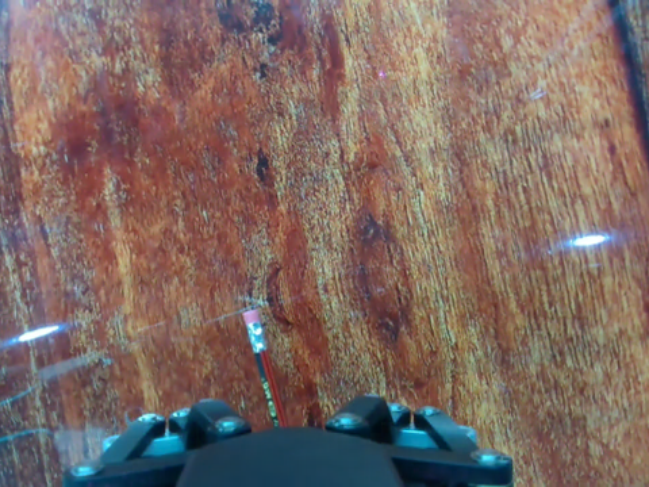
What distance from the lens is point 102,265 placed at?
33.9cm

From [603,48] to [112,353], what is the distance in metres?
0.32

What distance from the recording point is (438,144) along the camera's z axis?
338mm

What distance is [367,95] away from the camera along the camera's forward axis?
34.0cm

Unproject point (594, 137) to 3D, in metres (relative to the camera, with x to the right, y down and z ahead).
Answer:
(0.145, -0.057, 0.335)

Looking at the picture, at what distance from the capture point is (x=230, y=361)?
1.101 feet

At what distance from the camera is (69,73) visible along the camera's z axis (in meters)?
0.34

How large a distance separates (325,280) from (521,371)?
0.376ft

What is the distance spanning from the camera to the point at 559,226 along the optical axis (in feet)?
1.09

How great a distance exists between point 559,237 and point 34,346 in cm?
29.4

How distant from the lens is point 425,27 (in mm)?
341

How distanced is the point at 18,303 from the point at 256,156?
15.8cm

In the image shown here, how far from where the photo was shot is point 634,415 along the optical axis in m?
0.33

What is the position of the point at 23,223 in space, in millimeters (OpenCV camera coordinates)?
(-171, -11, 341)

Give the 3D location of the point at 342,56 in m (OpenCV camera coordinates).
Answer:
(0.010, -0.105, 0.341)

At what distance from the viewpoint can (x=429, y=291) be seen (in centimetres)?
33.4

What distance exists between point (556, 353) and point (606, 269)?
0.05m

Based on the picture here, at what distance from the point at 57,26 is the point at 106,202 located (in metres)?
0.11
